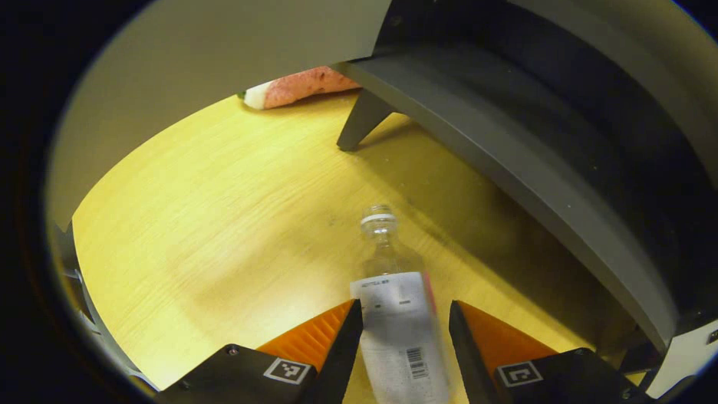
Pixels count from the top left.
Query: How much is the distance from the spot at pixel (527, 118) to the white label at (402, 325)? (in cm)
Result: 18.7cm.
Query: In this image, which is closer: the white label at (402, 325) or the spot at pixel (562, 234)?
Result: The spot at pixel (562, 234).
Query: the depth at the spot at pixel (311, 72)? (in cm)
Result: 23.5cm.
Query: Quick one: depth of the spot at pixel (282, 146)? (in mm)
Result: 257mm.
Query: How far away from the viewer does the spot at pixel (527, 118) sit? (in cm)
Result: 13.9cm.
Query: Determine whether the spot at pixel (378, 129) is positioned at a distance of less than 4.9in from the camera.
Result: No.
